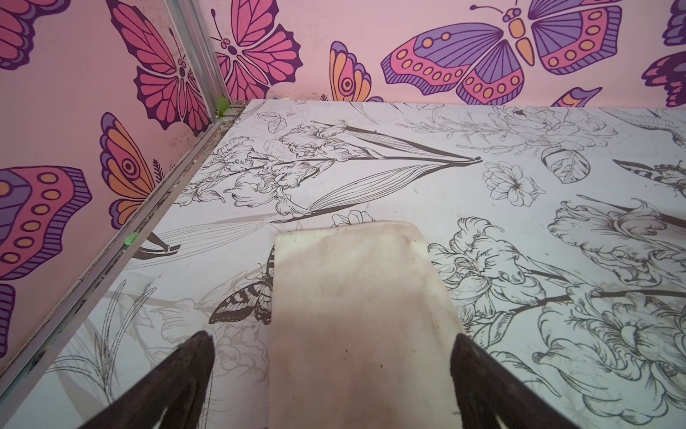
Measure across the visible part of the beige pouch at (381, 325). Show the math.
Actual size: about 12.6 cm
Opposite edges: (271, 325), (461, 325)
Size in the image = 461 - 271 = 190 px
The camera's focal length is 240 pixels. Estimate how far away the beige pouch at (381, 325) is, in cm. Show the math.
Distance = focal length * actual size / size in the image = 240 * 12.6 / 190 = 15.9 cm
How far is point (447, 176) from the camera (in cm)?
26.5
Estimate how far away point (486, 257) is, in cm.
20.0
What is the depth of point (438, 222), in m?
0.23
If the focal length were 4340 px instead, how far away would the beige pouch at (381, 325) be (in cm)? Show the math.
Distance = focal length * actual size / size in the image = 4340 * 12.6 / 190 = 287.8 cm
